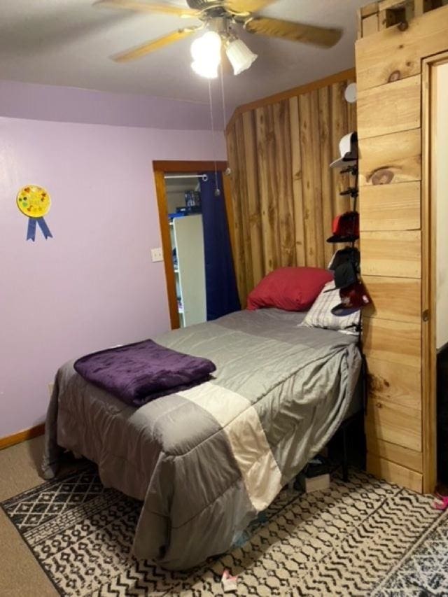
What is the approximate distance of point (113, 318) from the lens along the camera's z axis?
3.52 metres

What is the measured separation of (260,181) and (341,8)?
182 centimetres

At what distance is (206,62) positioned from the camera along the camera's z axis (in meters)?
2.00

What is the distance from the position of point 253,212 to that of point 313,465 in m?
2.41

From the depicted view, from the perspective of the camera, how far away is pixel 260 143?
381cm

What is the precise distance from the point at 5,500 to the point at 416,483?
217 centimetres

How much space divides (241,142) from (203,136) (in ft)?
1.15

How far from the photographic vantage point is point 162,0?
1975 mm

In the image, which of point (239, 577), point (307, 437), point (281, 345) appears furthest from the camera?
point (281, 345)

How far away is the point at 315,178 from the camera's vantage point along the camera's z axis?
3.50 meters

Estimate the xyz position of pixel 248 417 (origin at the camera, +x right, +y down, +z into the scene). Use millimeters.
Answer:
(103, 506, 1869)

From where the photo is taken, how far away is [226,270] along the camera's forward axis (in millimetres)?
4246

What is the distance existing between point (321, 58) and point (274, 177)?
1120 millimetres

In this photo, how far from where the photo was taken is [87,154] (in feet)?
10.7

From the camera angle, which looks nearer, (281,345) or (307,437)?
(307,437)

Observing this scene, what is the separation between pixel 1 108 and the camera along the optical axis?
2801mm

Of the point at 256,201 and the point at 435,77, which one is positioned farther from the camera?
the point at 256,201

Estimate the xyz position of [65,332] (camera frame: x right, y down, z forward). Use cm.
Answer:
(-118, 25, 326)

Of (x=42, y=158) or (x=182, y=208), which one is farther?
(x=182, y=208)

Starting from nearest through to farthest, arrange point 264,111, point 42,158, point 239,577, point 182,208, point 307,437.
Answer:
point 239,577
point 307,437
point 42,158
point 264,111
point 182,208

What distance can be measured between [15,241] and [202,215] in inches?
68.7

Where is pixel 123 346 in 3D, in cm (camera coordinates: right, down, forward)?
(-61, 29, 265)

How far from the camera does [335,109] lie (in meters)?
3.26
